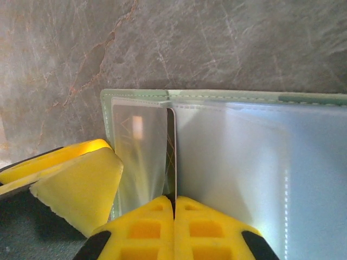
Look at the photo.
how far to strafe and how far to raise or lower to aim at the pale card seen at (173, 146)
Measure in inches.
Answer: Left by 0.1 inches and up by 1.0 inches
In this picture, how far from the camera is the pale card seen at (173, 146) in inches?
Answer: Around 3.7 inches
